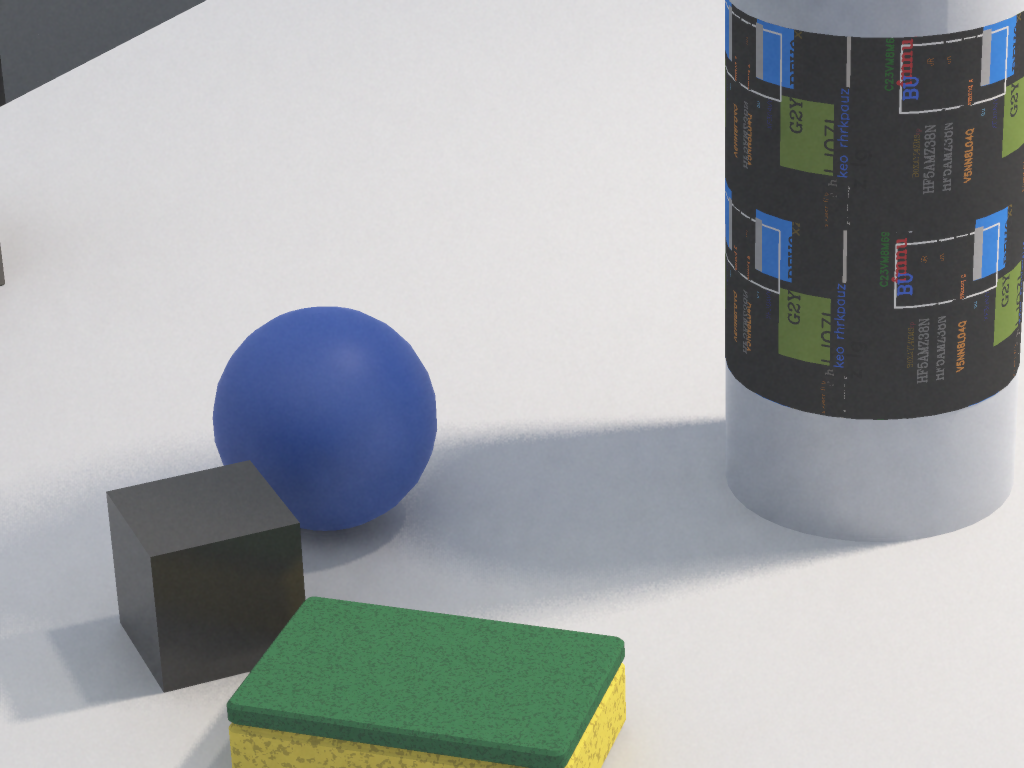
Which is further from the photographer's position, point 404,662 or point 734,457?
point 734,457

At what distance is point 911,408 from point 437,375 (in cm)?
19.3

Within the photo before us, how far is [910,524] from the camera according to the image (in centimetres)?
82.2

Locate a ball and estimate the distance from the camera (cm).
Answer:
[328, 414], 80.2 cm

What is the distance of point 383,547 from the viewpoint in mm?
831

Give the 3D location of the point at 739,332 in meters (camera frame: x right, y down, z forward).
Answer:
(0.067, -0.015, 0.826)

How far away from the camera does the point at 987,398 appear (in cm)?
81.7

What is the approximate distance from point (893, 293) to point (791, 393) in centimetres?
4.5

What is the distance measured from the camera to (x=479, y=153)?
3.695 feet

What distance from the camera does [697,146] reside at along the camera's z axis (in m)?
1.125

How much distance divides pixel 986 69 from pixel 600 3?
0.544 m

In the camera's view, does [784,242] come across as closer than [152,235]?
Yes

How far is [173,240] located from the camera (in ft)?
3.457

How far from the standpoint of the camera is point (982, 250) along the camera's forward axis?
0.793 metres

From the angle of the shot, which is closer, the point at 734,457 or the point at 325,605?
the point at 325,605

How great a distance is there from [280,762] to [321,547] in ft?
0.438

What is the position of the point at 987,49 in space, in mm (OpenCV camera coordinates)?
(130, -92, 767)

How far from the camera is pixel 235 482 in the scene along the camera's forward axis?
2.559 ft
